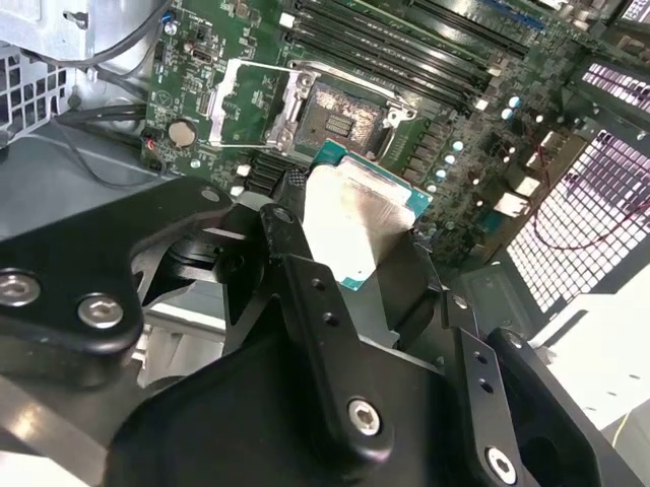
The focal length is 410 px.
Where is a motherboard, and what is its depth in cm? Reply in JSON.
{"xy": [445, 91], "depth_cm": 29.6}
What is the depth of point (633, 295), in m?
0.219
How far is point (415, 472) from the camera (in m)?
0.063
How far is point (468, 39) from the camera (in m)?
0.273
